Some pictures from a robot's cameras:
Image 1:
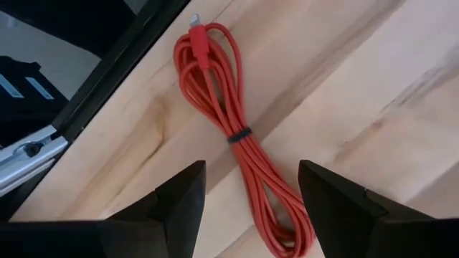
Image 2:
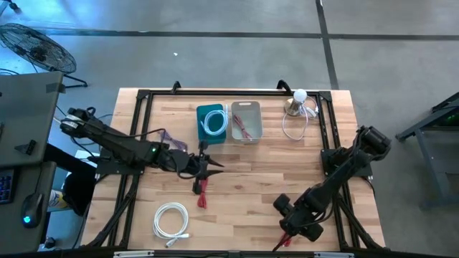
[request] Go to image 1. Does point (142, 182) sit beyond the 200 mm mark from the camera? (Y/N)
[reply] N
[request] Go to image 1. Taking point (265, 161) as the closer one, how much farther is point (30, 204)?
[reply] 35 mm
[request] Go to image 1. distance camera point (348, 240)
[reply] 68 mm
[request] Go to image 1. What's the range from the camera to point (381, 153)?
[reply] 135 mm
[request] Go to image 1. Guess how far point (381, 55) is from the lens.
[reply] 130 mm
